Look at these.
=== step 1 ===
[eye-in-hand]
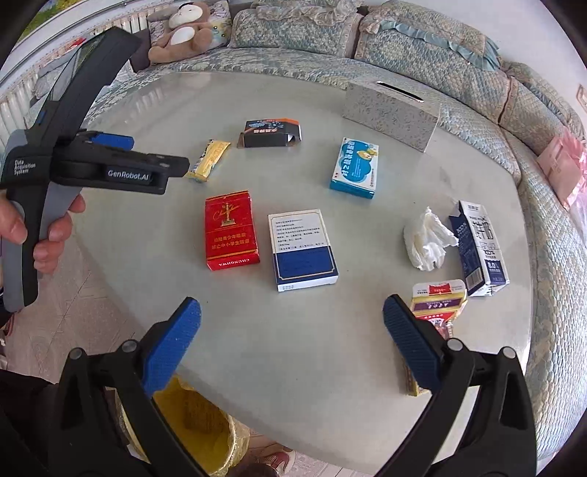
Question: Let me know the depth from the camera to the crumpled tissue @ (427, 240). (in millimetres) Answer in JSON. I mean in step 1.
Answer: {"result_mm": 220}

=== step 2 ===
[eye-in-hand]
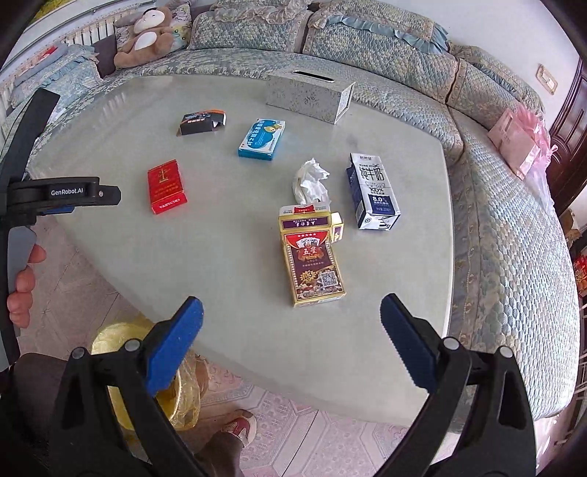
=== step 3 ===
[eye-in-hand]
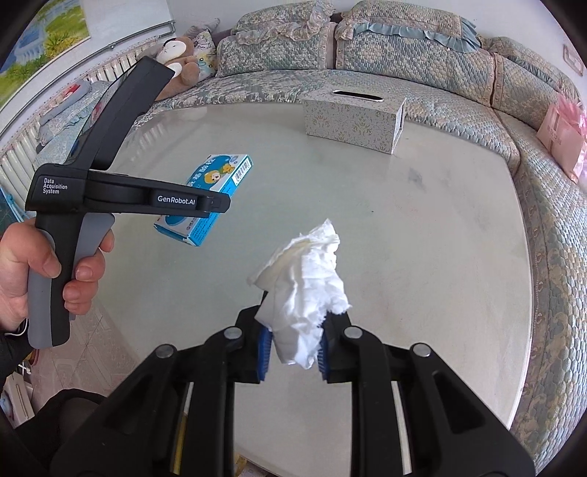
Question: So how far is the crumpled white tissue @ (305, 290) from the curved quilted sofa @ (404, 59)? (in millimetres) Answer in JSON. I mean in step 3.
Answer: {"result_mm": 1331}

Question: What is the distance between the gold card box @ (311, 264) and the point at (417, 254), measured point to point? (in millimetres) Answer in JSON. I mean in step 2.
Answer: {"result_mm": 171}

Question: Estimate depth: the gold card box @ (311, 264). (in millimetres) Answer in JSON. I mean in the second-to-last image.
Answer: {"result_mm": 257}

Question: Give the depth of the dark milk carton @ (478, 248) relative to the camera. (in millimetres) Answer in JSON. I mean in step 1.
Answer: {"result_mm": 209}

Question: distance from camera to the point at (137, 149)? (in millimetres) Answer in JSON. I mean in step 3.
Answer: {"result_mm": 606}

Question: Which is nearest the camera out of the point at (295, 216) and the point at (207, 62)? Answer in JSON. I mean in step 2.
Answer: {"result": "point at (295, 216)"}

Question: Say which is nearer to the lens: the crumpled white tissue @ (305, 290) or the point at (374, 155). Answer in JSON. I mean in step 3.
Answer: {"result": "crumpled white tissue @ (305, 290)"}

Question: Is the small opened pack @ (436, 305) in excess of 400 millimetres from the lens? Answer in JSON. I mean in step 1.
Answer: {"result": false}

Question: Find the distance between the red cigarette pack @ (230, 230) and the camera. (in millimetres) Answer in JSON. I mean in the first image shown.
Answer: {"result_mm": 237}

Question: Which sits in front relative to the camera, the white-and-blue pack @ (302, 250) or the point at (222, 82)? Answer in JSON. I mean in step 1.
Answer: {"result": "white-and-blue pack @ (302, 250)"}

